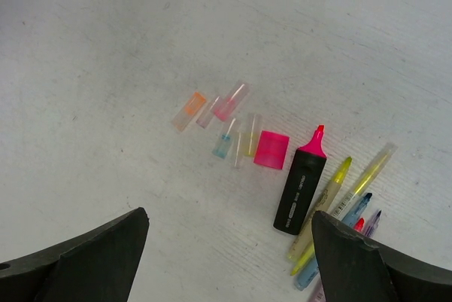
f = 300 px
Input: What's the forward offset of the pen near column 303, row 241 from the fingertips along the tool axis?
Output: 4.6 centimetres or so.
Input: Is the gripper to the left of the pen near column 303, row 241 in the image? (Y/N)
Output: Y.
